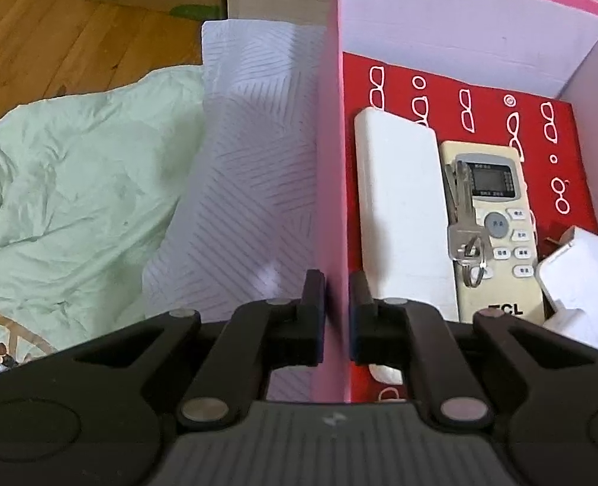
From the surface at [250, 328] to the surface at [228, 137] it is 21 cm.
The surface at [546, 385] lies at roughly 6 cm from the camera.
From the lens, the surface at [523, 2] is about 23 cm away.
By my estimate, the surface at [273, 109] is 29 cm from the camera.
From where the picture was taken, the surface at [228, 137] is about 28 cm away.
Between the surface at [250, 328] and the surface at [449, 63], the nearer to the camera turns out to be the surface at [250, 328].
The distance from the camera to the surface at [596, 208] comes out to 27 cm.
